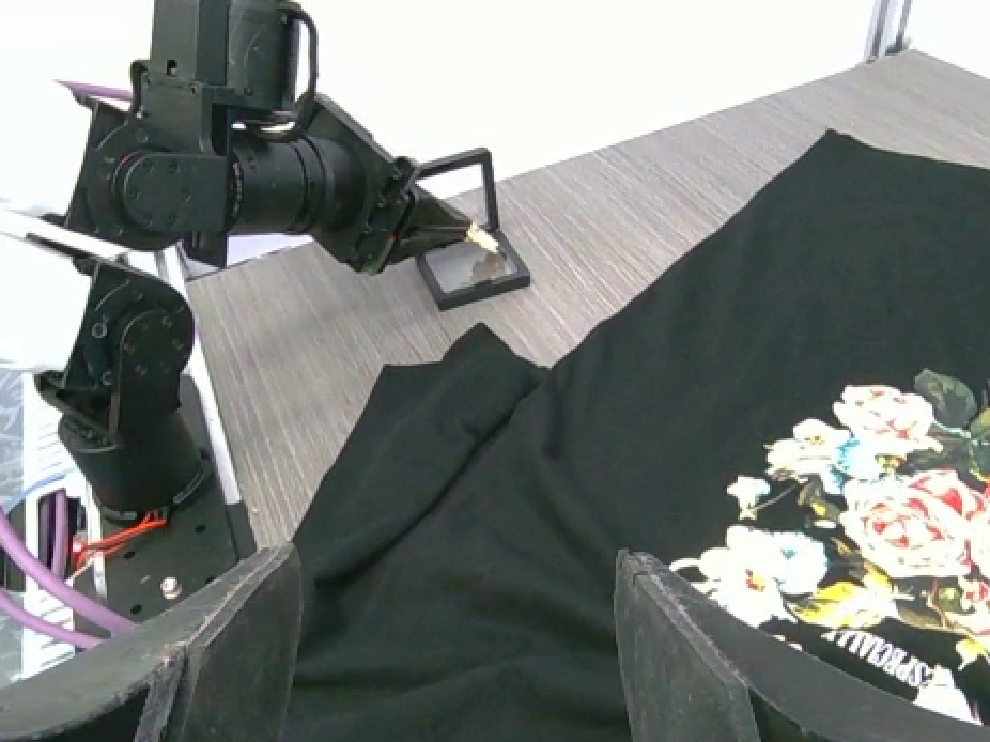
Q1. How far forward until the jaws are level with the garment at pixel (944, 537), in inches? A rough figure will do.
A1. 6 inches.

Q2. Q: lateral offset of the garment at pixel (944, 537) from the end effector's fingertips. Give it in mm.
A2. Right: 230 millimeters.

